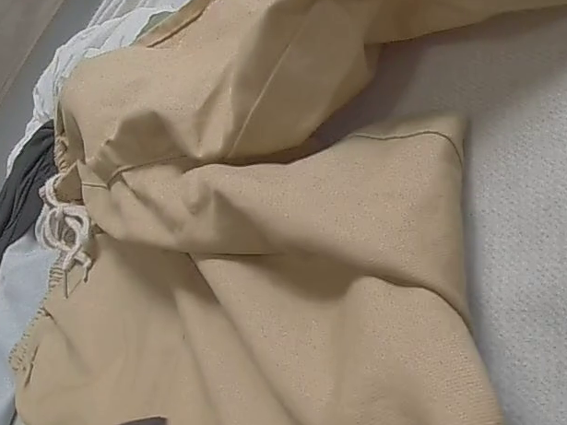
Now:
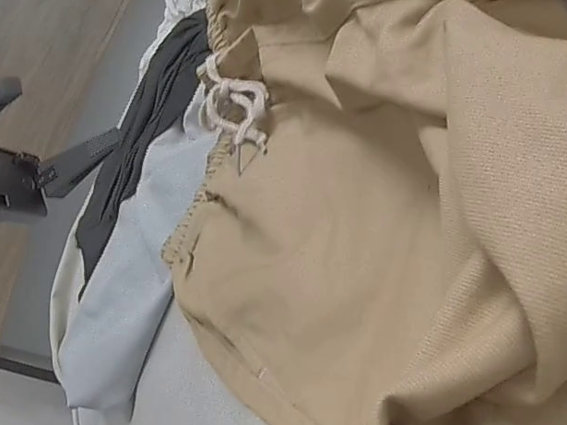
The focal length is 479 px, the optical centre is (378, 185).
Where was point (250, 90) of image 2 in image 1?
[79, 216]
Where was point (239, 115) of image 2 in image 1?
[70, 239]
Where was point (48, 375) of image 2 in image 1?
out of view
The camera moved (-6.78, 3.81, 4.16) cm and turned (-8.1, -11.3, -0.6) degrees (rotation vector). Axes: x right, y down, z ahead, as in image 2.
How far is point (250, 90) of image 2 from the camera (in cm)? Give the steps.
In image 1: (79, 216)
Lens distortion: too large to triangulate
Estimated depth: about 32.1 cm
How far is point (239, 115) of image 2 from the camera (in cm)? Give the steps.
In image 1: (70, 239)
Lens distortion: too large to triangulate
Estimated depth: about 33.3 cm
